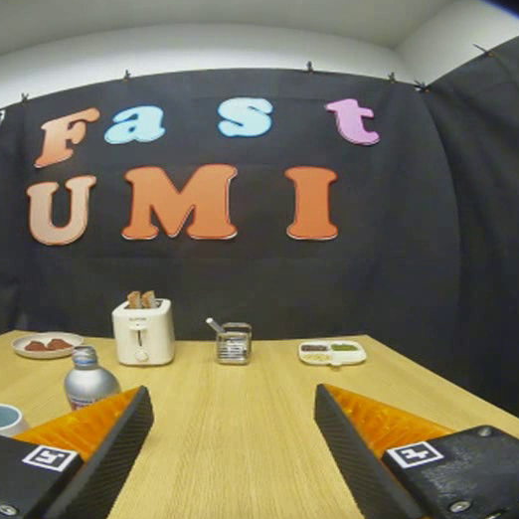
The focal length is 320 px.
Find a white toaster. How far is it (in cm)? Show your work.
Pixel: (143, 330)
Opposite edges: (114, 335), (173, 330)
Apparent size = sqrt((173 - 114)^2 + (335 - 330)^2) = 59 px
Actual size: about 15.0 cm
Distance = focal length * actual size / apparent size = 320 * 15.0 / 59 = 81.4 cm
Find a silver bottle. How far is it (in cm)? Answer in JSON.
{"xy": [89, 379], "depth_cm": 38.3}
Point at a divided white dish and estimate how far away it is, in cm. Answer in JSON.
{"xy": [332, 352], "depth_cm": 74.1}
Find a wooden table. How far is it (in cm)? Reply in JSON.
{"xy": [225, 465], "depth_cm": 34.2}
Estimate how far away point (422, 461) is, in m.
0.062
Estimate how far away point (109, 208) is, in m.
1.003
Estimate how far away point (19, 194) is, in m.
1.051
